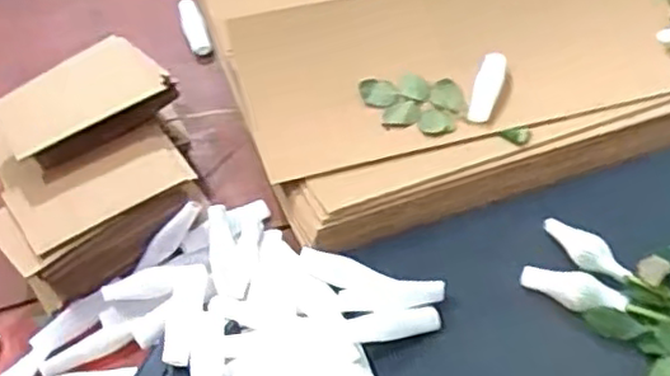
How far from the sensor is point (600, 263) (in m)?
0.63

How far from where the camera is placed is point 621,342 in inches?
23.76

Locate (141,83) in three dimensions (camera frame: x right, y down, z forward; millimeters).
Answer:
(-175, -95, 685)

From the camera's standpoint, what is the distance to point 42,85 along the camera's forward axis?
717 mm

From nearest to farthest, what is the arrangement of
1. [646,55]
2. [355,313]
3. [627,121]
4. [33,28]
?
[355,313]
[627,121]
[646,55]
[33,28]

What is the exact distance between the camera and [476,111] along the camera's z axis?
780mm

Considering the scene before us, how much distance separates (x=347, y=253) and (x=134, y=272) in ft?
0.63

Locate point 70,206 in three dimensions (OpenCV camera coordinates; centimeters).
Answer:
(-22.8, 1.6, 64.9)

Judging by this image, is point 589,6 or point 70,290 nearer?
point 70,290

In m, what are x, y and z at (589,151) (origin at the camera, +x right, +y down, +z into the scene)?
(0.244, -0.034, 0.721)

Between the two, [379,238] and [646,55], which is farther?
[646,55]

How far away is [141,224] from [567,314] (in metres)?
0.38

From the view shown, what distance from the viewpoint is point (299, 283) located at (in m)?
0.64

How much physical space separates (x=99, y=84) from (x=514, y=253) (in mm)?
404

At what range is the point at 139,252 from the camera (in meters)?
0.68

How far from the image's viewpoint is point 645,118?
0.74 meters

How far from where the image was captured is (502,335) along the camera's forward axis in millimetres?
630

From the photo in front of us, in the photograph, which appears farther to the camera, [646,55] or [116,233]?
[646,55]

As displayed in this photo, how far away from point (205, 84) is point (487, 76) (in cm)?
33.3

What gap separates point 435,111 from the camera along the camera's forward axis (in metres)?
0.76

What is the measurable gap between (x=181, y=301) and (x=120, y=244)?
78 millimetres

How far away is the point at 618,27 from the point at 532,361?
0.47 m

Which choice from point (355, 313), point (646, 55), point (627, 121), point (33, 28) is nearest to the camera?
point (355, 313)
